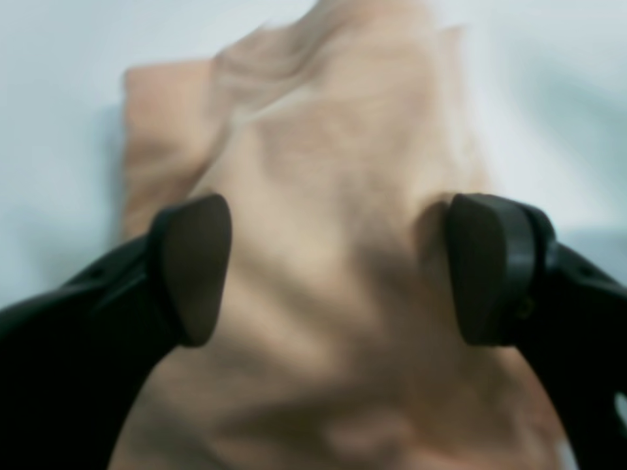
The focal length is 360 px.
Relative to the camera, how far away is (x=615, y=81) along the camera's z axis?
141 mm

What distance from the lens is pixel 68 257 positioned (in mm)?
179

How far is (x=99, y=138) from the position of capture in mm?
194

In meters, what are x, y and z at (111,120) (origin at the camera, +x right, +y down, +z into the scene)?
(-0.104, -0.060, 0.196)

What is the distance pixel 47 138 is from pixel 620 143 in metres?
0.273

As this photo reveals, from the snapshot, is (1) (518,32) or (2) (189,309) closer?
(2) (189,309)

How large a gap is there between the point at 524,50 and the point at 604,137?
0.053 m

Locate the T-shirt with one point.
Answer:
(330, 162)

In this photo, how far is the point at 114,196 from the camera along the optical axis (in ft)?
0.603

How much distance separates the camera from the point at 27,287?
0.178 meters

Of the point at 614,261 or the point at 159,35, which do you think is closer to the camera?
the point at 614,261

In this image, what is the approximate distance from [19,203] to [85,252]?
48 mm

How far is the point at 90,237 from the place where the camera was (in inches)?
7.09

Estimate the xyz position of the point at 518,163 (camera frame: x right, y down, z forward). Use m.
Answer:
(0.086, -0.030, 0.141)

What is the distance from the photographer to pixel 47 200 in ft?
0.620

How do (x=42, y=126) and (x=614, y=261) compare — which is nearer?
(x=614, y=261)

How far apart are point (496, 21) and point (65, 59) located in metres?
0.229

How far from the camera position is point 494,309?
0.230 ft
